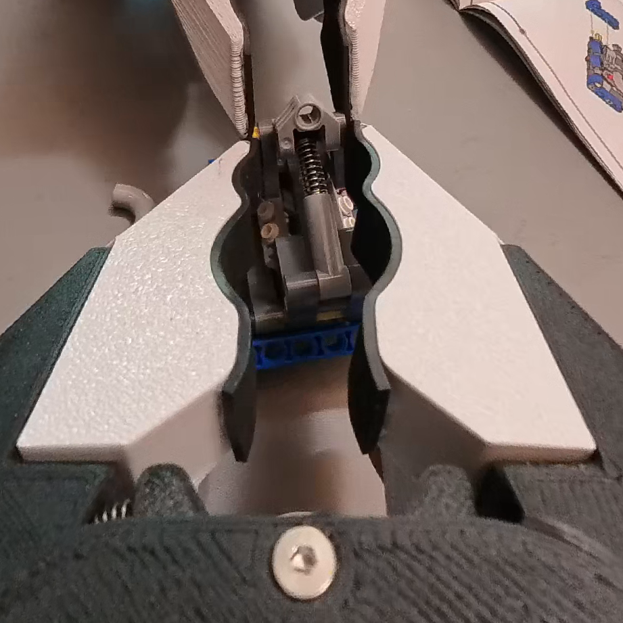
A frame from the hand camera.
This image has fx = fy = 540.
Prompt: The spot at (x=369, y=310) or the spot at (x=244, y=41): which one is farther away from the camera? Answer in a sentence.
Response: The spot at (x=244, y=41) is more distant.

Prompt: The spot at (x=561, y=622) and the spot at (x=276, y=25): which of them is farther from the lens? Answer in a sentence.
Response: The spot at (x=276, y=25) lies farther out.

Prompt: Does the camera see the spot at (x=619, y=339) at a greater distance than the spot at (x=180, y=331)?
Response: yes

